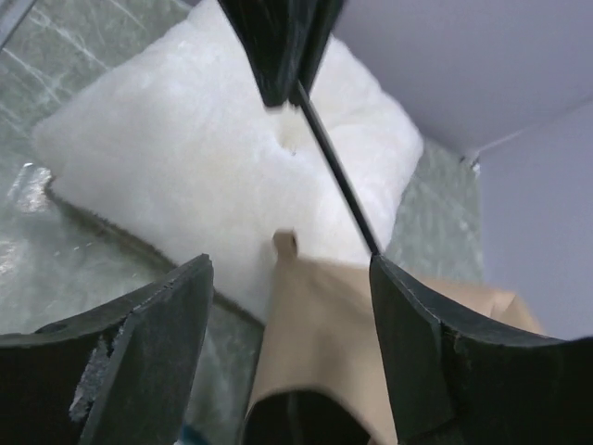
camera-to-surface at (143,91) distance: 29.8 cm
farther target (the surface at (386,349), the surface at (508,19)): The surface at (508,19)
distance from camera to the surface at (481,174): 70.4 cm
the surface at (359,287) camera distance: 23.8 cm
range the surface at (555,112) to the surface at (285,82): 62.6 cm
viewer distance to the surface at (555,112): 60.3 cm
